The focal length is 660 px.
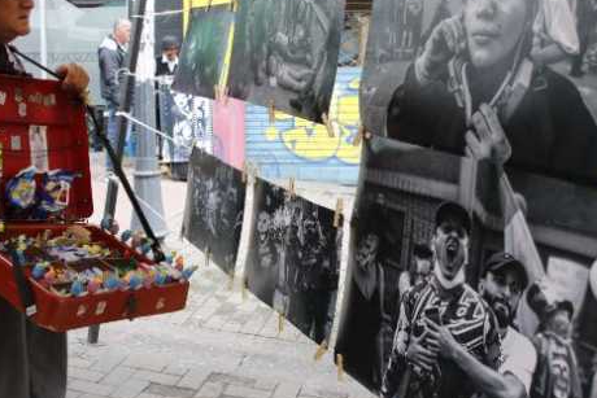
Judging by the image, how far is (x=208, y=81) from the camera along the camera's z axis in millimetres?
3908

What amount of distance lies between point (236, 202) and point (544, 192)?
210 cm

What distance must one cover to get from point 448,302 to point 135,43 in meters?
2.74

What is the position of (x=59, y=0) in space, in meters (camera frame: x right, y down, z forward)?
(-4.34, -3.60, 11.90)

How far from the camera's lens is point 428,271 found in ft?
7.72

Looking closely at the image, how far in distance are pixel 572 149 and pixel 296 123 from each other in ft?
24.1

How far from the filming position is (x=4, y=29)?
231cm

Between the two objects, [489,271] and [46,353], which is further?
[46,353]

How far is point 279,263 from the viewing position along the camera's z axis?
3.40m

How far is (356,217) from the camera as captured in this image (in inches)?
107

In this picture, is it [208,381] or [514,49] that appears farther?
[208,381]

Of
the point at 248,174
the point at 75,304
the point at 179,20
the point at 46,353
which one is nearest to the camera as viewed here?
the point at 75,304

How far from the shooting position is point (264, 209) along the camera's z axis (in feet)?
11.4

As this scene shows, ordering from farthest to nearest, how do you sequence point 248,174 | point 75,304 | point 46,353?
1. point 248,174
2. point 46,353
3. point 75,304

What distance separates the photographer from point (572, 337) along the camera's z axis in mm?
1909

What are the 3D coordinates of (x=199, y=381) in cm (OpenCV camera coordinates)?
(-55, 102, 374)

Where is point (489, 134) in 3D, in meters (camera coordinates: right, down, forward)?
(0.60, -0.20, 2.08)

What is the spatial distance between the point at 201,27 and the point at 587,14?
2636 mm

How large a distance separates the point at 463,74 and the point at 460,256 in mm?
601

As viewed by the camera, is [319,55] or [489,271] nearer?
[489,271]

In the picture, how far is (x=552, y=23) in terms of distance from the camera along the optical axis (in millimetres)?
1885

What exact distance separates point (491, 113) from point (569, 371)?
0.80 metres

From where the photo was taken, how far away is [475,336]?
7.25 ft
